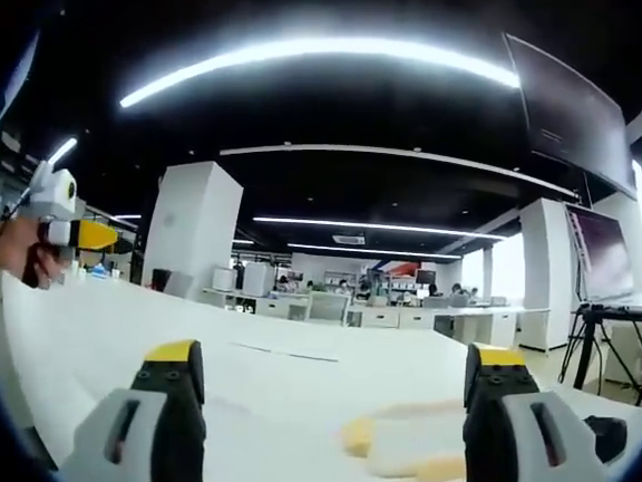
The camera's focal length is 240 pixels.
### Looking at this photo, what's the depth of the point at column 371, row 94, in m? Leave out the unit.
1.952

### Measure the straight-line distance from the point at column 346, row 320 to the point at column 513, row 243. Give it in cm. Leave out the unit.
472.6

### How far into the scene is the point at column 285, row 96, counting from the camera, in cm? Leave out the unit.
209.4

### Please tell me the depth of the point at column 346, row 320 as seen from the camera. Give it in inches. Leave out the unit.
89.8

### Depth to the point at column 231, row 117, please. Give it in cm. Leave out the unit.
241.7

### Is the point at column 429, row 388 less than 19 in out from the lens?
Yes.

